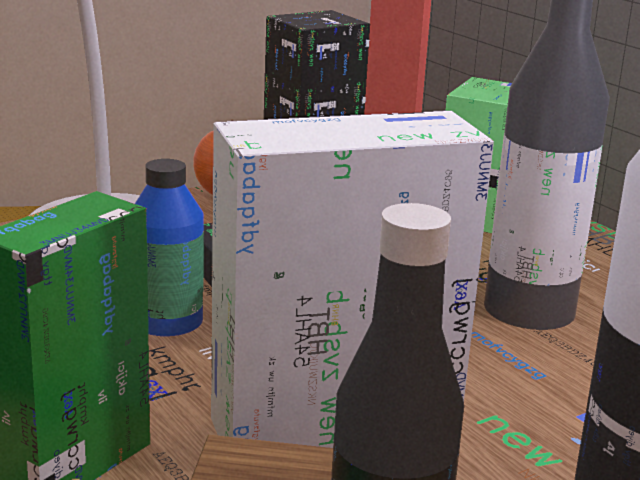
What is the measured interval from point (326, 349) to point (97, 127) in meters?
0.382

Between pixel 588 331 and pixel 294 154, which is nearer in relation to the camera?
pixel 294 154

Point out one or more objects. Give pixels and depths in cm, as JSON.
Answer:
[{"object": "box", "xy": [326, 255], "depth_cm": 64.8}]

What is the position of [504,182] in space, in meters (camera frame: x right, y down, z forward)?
(0.145, -0.045, 0.862)

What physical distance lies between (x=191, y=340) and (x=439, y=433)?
1.249ft

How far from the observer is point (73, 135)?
3265 mm

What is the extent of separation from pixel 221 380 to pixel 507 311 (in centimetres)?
28.8

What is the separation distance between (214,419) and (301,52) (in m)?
0.392

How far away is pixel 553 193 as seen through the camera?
837mm

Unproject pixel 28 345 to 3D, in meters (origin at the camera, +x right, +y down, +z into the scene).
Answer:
(-0.159, 0.057, 0.598)

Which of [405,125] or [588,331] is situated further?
[588,331]

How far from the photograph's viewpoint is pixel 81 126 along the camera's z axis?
3257 mm

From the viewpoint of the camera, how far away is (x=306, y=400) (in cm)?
68.4

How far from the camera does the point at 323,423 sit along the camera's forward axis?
27.37 inches

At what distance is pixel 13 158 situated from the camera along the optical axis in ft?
10.721

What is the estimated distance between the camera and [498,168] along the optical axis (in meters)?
1.038

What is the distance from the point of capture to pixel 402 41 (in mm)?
2097
